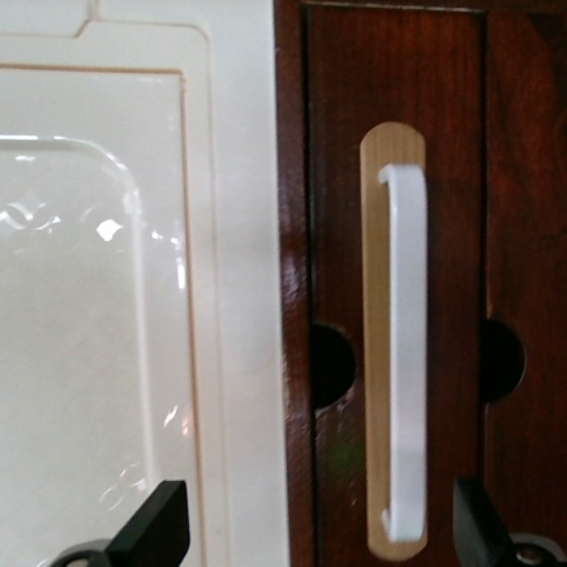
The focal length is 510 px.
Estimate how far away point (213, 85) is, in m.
0.218
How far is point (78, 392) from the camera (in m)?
0.230
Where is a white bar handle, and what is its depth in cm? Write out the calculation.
Location: (404, 356)
Endpoints: (403, 164), (406, 541)
Apparent size = sqrt((406 - 403)^2 + (541 - 164)^2) = 377 px
Actual size ≈ 16.1 cm
Distance = focal length * actual size / apparent size = 510 * 16.1 / 377 = 21.8 cm
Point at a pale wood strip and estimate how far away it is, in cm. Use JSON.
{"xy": [376, 146], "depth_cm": 22.4}
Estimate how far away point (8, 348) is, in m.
0.224
